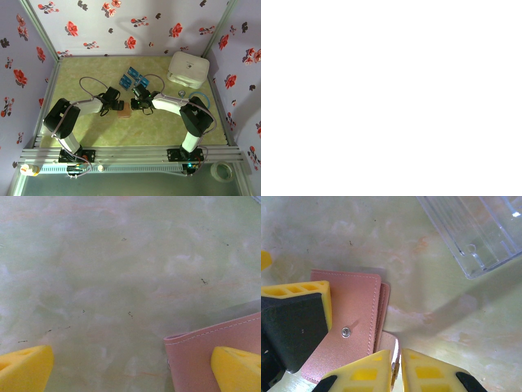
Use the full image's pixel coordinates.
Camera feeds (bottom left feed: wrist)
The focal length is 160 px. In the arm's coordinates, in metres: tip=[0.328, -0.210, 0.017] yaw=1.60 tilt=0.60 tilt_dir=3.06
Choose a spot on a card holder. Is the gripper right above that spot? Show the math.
Card holder: at (195, 359)
Spot straight below the gripper: (131, 342)
Gap right in the picture ≈ 0.038 m
Gap up in the picture ≈ -0.008 m
Picture right, in the arm's axes = (cos(yaw), sin(yaw)) = (cos(1.60), sin(1.60)) = (-0.029, 1.000)
Picture up, in the arm's axes = (-sin(yaw), cos(yaw)) = (-1.000, -0.029)
Move = gap right · picture right + gap up · picture up = 0.038 · (-0.029, 1.000) + (-0.008) · (-1.000, -0.029) = (0.007, 0.038) m
Goal = tip + move = (0.328, -0.210) + (0.007, 0.038) = (0.335, -0.172) m
Distance to move = √(0.007² + 0.038²) = 0.039 m
Lined up (within 0.02 m)? 0.039 ≥ 0.02, so no
